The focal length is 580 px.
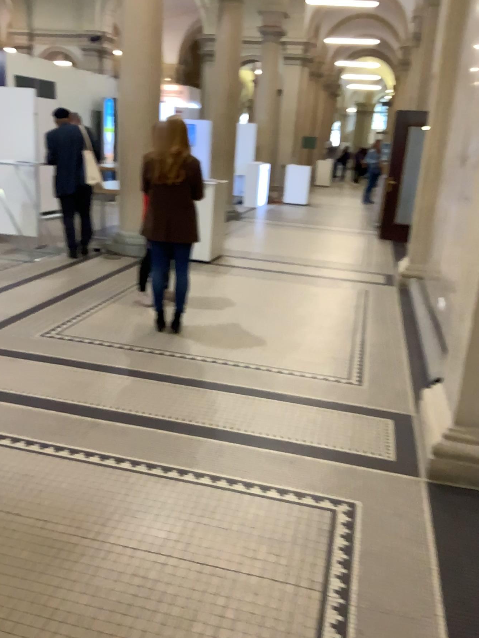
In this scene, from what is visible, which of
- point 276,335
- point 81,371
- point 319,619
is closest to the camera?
point 319,619

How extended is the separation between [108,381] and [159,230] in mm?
1292

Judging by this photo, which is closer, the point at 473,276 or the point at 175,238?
the point at 473,276

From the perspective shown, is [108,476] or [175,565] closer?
[175,565]

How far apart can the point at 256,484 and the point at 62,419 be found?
116 cm

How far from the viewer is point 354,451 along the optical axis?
3041 mm

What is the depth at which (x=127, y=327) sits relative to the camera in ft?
15.1

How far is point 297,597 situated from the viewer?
205cm

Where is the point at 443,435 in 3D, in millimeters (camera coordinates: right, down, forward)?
(1009, 578, 2874)

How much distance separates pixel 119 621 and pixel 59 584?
0.28m

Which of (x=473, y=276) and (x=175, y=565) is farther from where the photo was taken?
(x=473, y=276)

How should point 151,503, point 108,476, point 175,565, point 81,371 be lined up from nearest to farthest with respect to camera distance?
point 175,565
point 151,503
point 108,476
point 81,371

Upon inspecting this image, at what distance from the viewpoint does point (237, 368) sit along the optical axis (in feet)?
13.2

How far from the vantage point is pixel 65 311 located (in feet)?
16.0

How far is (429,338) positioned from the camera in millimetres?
4750

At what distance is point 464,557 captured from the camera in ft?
7.58

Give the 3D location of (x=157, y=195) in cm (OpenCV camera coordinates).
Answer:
(-61, -91, 429)

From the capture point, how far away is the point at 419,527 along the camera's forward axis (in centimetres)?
247

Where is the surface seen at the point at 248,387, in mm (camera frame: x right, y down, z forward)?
(60, 438, 3728)

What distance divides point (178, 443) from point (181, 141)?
2.34 metres

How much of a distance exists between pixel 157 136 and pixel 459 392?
2.81 m

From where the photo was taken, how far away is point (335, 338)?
4710 millimetres

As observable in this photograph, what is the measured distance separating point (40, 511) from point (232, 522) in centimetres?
79
